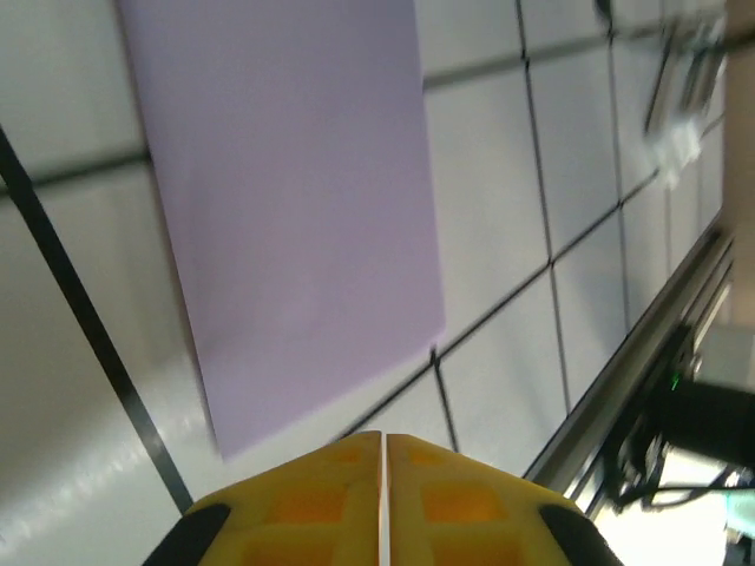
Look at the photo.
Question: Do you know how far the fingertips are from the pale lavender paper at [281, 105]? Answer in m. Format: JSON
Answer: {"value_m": 0.094}

